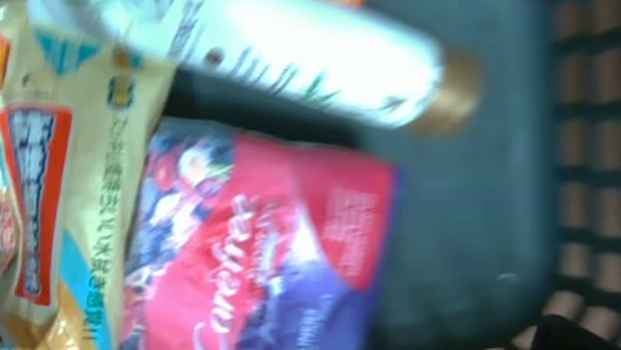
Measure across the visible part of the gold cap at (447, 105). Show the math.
Actual span ≈ 4.2 cm
Edge pixels: (432, 134), (472, 59)
Apparent span = √((472 − 432)² + (134 − 59)²) = 85 px
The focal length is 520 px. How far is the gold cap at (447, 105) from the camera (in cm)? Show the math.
Depth = focal length × actual span ÷ apparent span = 520 × 4.2 ÷ 85 = 25.7 cm
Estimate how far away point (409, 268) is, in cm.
30.8
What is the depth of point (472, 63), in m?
0.260
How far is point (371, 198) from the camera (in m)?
0.228
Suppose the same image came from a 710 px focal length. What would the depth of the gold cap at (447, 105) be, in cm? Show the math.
Depth = focal length × actual span ÷ apparent span = 710 × 4.2 ÷ 85 = 35.1 cm
